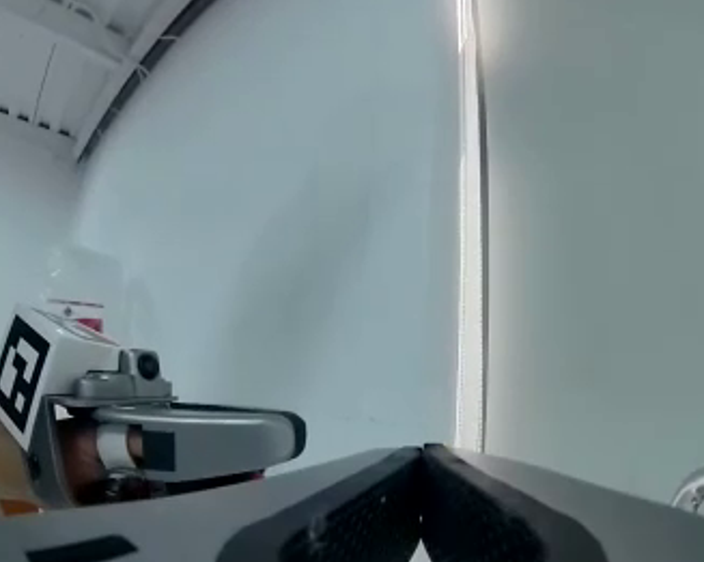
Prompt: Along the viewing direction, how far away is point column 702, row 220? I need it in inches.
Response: Close to 11.5 in.

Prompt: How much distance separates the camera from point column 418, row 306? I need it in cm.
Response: 37.6 cm, roughly.

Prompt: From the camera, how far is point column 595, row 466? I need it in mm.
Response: Somewhere near 336 mm.

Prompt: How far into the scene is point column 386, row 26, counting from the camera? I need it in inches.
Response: The camera is 20.5 in from point column 386, row 26.

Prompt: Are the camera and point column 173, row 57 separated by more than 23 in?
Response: yes

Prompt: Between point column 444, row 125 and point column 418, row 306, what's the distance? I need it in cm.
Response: Roughly 26.9 cm in a straight line.

